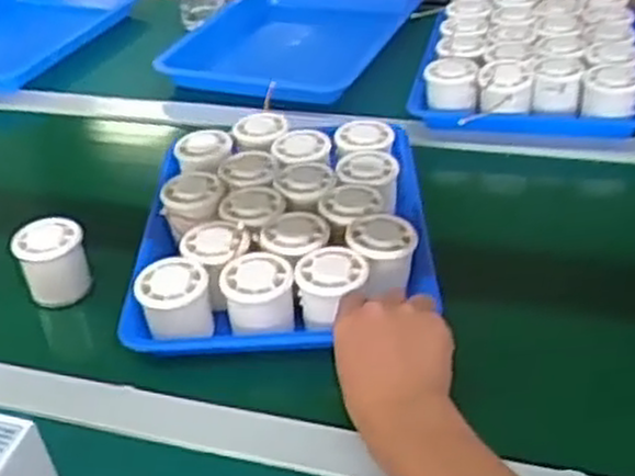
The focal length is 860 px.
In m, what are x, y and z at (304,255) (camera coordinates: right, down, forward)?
(-0.011, 0.014, 0.694)

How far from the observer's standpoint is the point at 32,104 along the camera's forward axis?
3.707 feet

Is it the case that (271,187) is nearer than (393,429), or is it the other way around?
(393,429)

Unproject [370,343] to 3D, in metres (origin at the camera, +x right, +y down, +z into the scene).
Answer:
(0.036, 0.072, 0.586)

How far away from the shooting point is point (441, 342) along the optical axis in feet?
1.879

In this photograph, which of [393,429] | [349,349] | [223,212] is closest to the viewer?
[393,429]

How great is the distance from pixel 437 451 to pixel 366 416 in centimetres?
9.4

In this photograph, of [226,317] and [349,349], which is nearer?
[349,349]

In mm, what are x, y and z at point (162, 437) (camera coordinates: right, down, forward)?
(-111, 143, 615)

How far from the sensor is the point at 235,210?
0.755 meters

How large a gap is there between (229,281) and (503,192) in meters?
0.436

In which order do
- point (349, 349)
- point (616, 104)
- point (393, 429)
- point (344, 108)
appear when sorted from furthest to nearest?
point (344, 108) → point (616, 104) → point (349, 349) → point (393, 429)

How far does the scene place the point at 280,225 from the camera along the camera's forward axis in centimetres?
72.7

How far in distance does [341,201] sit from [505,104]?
27.0 cm

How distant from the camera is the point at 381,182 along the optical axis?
779 mm

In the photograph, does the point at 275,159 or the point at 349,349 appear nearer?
the point at 349,349

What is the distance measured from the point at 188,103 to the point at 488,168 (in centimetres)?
37.3

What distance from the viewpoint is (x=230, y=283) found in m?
0.675

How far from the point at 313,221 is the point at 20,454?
0.326 metres

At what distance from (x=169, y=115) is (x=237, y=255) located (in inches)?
16.18

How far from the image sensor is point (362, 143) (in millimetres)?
838

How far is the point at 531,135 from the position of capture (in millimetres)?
922

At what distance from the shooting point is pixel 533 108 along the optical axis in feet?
3.064
